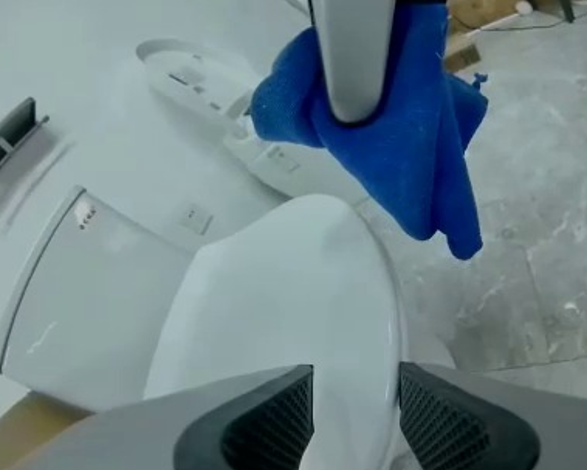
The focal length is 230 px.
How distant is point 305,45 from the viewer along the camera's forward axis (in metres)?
0.10

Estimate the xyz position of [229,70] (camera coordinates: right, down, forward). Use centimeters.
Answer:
(-31.2, -72.0, 95.9)

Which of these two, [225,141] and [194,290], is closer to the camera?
[194,290]

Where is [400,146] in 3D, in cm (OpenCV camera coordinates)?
(4.6, -4.0, 9.4)

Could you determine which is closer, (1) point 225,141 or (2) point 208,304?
(2) point 208,304

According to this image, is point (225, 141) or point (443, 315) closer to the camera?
point (443, 315)

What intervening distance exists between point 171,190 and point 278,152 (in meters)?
0.38

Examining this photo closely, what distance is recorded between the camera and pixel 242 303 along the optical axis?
26.8 cm

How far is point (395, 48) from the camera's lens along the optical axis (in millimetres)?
84

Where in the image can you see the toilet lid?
[276,312]

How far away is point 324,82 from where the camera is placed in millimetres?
100

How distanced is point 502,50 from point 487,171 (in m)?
0.89

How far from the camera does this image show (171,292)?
46.6cm

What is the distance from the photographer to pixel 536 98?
0.46m

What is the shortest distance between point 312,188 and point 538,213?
2.486 feet

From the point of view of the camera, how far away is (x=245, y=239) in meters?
0.35

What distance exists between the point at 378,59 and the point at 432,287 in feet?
1.85

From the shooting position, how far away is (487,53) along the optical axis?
2.561ft
